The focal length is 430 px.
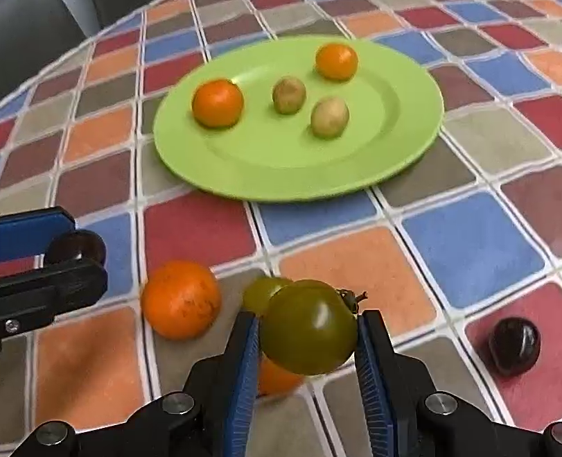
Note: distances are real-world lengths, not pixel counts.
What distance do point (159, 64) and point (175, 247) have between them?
27.1 centimetres

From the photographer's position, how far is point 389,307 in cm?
20.9

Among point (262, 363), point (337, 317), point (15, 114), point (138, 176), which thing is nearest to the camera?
point (337, 317)

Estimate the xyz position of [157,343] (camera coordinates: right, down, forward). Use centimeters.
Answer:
(-6.5, 6.0, 21.2)

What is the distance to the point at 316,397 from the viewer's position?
184 millimetres

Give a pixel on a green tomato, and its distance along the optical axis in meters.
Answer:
(310, 325), 0.111 meters

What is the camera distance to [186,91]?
0.342 m

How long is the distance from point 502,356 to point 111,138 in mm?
331

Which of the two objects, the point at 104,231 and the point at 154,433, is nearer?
the point at 154,433

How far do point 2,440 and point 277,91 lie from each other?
0.984 ft

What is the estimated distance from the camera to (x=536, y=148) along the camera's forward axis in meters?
0.273

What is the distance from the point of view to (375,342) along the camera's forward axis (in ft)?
0.340

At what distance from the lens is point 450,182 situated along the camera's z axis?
26.0 cm

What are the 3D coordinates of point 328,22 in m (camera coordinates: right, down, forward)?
(0.052, -0.236, 0.448)

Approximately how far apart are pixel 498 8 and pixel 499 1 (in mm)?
37

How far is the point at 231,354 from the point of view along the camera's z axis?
9.9 centimetres

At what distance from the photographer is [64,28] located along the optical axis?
778mm

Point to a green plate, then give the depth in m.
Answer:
(231, 161), 0.283 m

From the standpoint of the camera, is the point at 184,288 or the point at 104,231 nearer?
the point at 184,288
